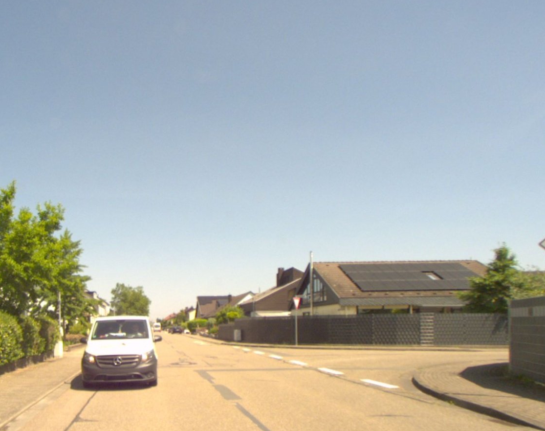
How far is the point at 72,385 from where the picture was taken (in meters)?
11.1

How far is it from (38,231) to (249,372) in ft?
30.8

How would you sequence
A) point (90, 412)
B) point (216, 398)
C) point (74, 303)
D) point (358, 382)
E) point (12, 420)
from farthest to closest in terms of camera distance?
point (74, 303) > point (358, 382) > point (216, 398) > point (90, 412) > point (12, 420)

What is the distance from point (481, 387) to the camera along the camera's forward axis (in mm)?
11653

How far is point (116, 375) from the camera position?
9.39 meters

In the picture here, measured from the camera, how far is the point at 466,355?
24312mm

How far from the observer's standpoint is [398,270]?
136ft

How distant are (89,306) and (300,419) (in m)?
26.9

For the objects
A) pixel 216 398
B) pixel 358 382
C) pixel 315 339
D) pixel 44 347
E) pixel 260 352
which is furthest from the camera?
pixel 315 339

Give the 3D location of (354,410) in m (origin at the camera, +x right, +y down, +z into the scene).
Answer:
(1.57, 3.70, 8.76)

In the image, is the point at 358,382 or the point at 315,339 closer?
the point at 358,382

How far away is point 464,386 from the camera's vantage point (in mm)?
11852

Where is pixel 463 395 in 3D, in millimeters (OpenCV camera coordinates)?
(3985, 3898, 10525)

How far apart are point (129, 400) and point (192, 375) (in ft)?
16.7

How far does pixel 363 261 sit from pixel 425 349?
16.2 metres

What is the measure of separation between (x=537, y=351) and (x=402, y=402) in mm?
3090

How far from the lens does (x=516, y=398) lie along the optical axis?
9.97 metres

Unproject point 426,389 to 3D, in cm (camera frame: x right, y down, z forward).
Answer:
(350, 407, 1118)

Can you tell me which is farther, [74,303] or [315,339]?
[74,303]

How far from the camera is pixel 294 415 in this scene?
800 centimetres

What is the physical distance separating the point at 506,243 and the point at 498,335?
5552mm

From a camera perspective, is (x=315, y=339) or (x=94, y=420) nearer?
(x=94, y=420)

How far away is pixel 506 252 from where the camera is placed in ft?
102
